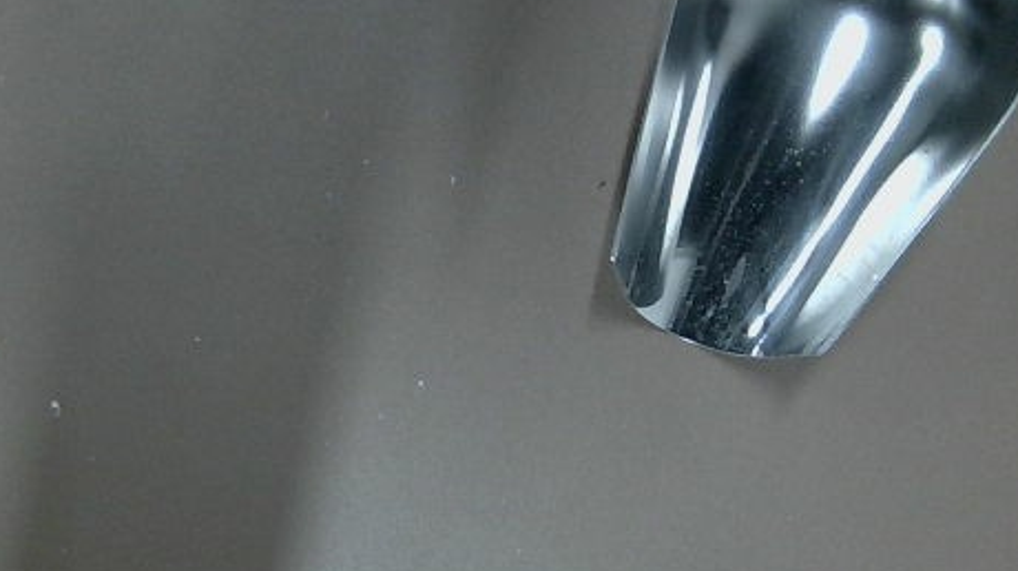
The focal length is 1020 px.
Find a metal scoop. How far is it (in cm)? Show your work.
Pixel: (850, 49)
Edges: (676, 12), (991, 134)
Span in pixels = √((991 - 676)² + (134 - 12)²) = 338 px
Real span ≈ 9.2 cm
Distance from the camera = focal length · real span / span in pixels = 1020 · 9.2 / 338 = 27.8 cm
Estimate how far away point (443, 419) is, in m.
0.322
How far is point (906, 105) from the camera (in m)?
0.285
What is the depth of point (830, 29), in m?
0.285
